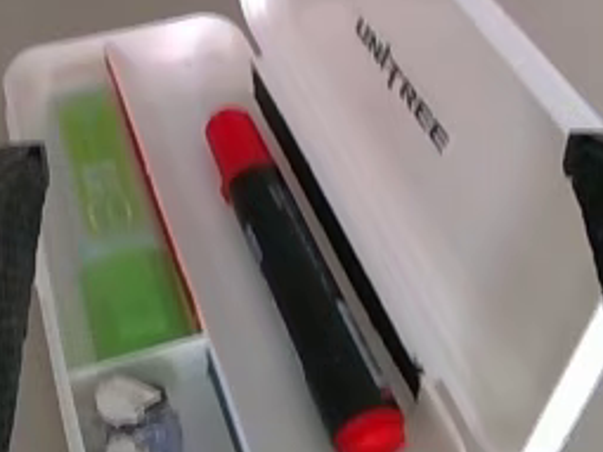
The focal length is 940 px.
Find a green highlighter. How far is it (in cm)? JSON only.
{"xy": [131, 280], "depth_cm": 25.3}
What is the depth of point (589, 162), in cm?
9.9
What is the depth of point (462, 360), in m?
0.219
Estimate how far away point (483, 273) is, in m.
0.208
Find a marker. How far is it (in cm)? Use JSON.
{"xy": [367, 427], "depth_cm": 21.4}
